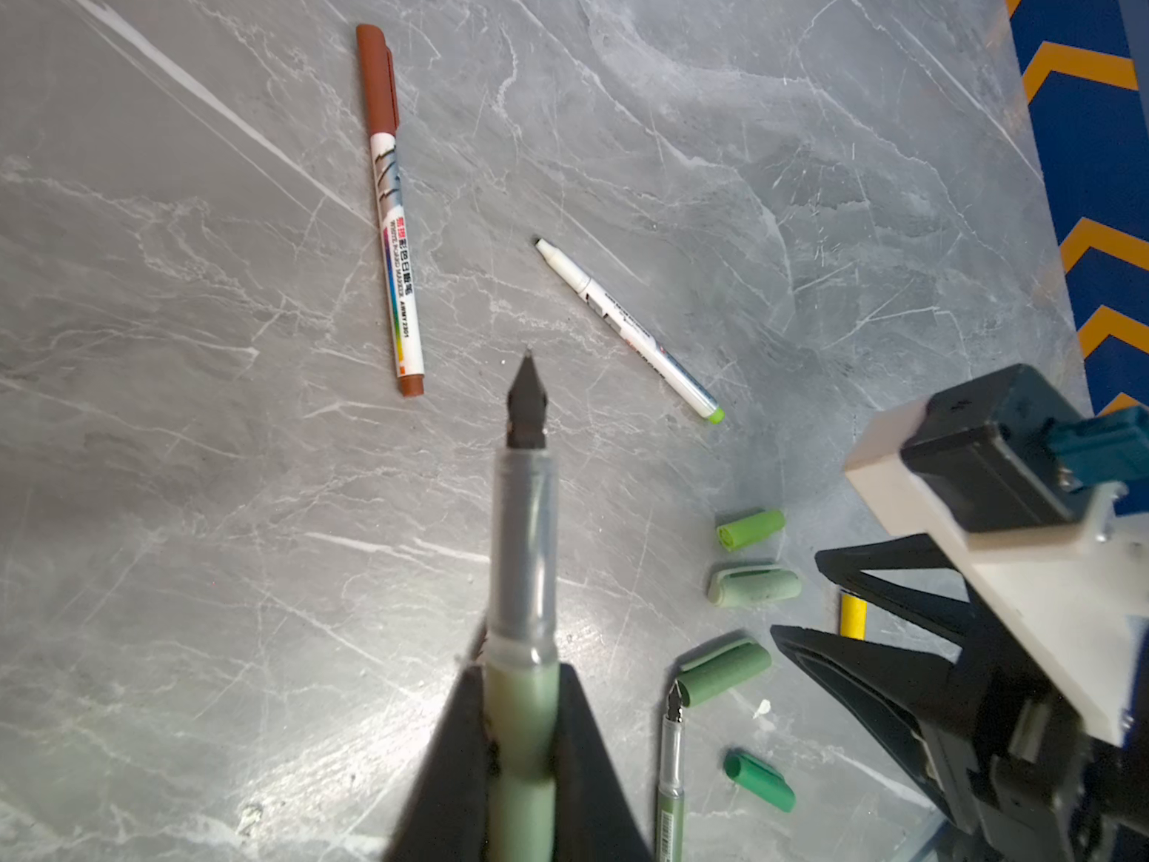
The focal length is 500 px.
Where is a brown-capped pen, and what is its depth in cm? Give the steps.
Pixel: (391, 204)
Endpoints: (371, 25), (413, 396)
Size in the image = sqrt((413 - 371)**2 + (396 - 25)**2) = 373 px
Real size ~ 14.1 cm
Distance = focal length * real size / size in the image = 500 * 14.1 / 373 = 18.9 cm
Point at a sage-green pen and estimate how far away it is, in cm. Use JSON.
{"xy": [523, 558], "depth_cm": 7.4}
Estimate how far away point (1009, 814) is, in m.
0.15
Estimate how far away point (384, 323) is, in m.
0.20
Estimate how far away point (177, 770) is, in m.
0.17
